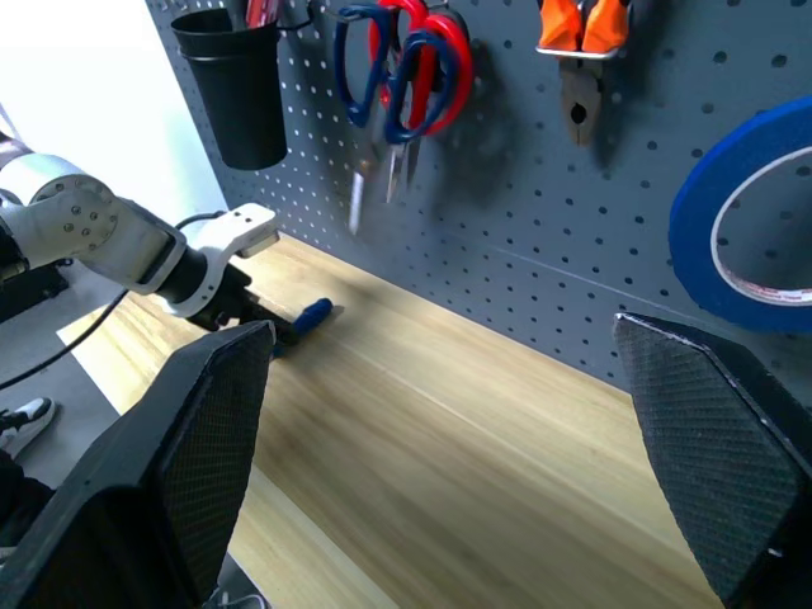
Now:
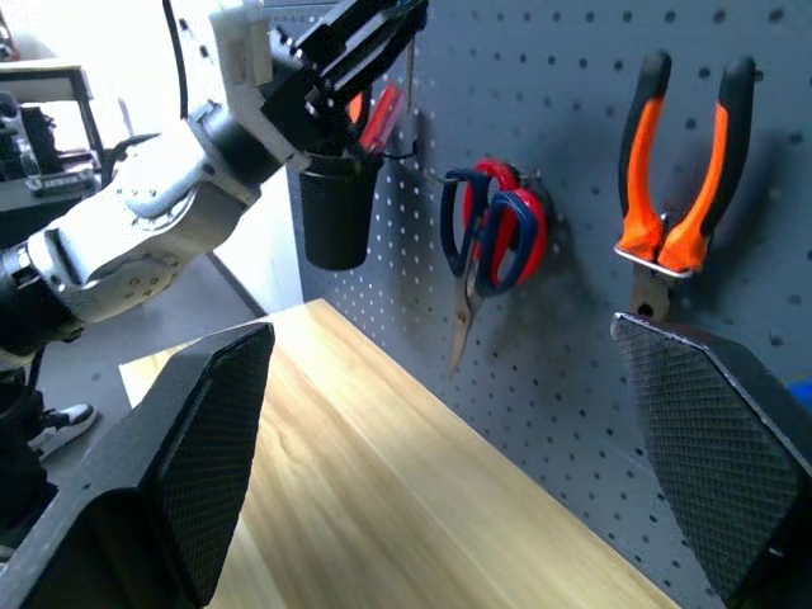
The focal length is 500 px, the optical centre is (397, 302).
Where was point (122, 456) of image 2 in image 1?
on the gripper
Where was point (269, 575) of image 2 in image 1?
[267, 478]
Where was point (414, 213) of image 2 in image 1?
[327, 92]
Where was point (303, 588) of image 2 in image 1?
[303, 480]
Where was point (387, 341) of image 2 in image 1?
[332, 244]
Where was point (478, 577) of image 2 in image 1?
[468, 428]
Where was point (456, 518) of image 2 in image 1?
[436, 384]
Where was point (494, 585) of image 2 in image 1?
[484, 431]
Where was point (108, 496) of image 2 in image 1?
on the gripper
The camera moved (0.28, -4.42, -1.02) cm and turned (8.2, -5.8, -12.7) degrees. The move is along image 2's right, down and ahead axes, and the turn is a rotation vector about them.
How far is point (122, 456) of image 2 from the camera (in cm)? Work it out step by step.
Same point in image 1: it moves with the camera, so can't triangulate
Depth by eye ≈ 6.1 cm
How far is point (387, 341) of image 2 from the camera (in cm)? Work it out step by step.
Same point in image 1: (332, 244)
Lens distortion: small
Corrected for the turn = (332, 244) rotated by (-8.2, 5.8, 12.7) degrees = (389, 308)
Disparity in y = 308 - 341 = -33 px
Pixels from centre = 308 - 302 = 6 px
Depth = (focal length · move down - pixels from centre · move ahead) / disparity = (500 · (-4.42) - 6 · (-1.02)) / (-33) = (-2210 - (-6.12)) / (-33) = -2203.88 / (-33) = 66.8 cm
